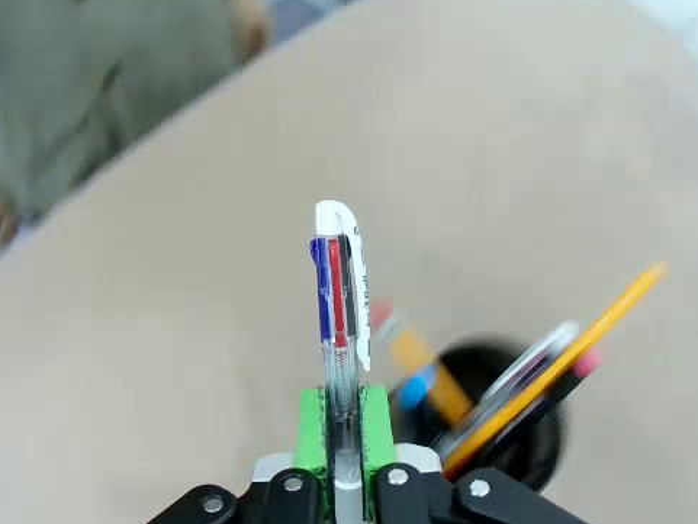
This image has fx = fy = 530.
1. Need the camera-distance difference: pixel (173, 80) minus pixel (430, 340). (Unit: cm) Tell me briefly.
Estimated 19.8 cm.
2. Next, the distance between pixel (504, 182) and pixel (584, 39). (Unit: cm) Tell me briefly.
About 24.5 cm.
3. what depth is pixel (202, 256) at
(Unit: cm) Answer in a sentence.
Pixel (202, 256) sits about 34.0 cm away.
